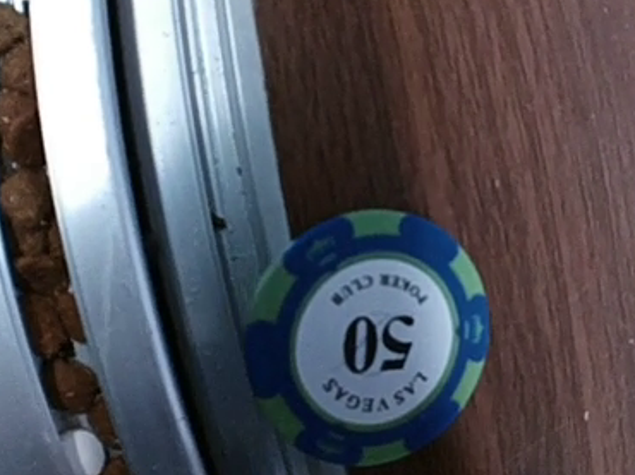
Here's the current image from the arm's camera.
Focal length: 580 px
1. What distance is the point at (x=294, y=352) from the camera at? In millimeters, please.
Maybe 83 millimeters.
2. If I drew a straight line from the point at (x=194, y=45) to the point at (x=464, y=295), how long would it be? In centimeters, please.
5.6 centimeters
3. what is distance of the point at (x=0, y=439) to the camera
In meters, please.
The depth is 0.071 meters.
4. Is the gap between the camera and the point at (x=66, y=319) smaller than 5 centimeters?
nope
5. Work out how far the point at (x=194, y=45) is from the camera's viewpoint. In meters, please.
0.077 meters from the camera.
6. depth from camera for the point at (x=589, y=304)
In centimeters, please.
Roughly 10.2 centimeters from the viewpoint.
